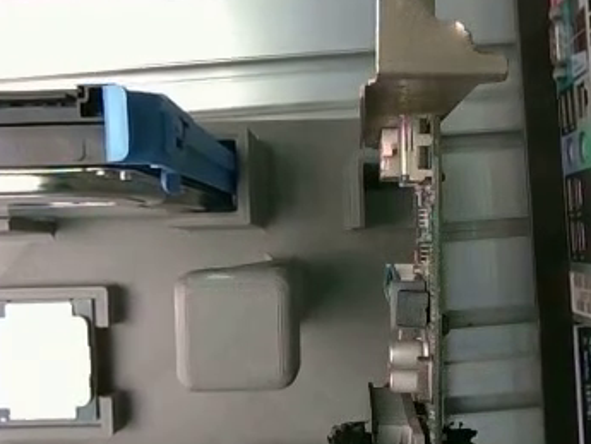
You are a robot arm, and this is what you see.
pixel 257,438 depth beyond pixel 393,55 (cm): 17.8
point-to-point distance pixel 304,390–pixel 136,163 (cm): 17.0
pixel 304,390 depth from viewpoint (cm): 29.7
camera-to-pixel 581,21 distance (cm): 24.6
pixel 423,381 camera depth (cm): 14.6
